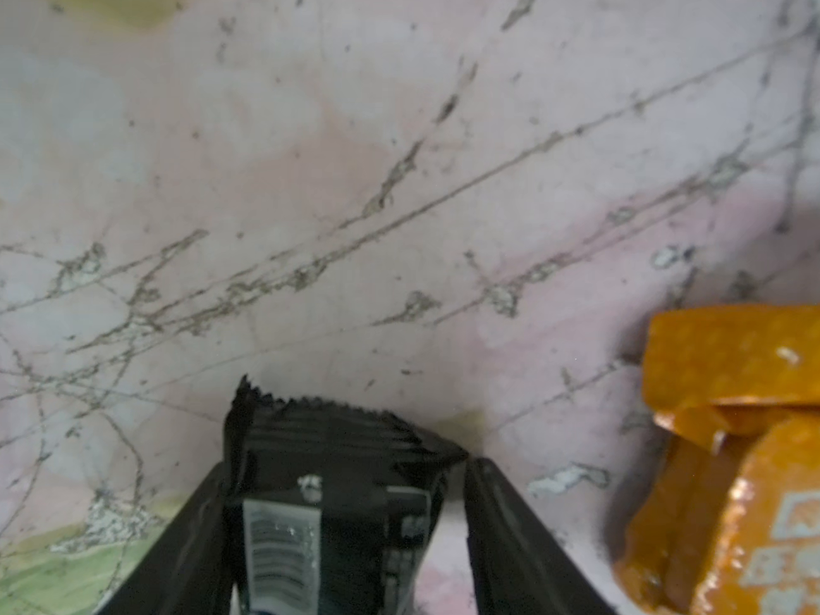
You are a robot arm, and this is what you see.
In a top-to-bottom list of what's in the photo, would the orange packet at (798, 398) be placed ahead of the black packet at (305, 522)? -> yes
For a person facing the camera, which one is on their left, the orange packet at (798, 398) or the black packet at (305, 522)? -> the orange packet
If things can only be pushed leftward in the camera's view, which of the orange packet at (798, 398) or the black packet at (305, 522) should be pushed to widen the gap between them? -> the black packet
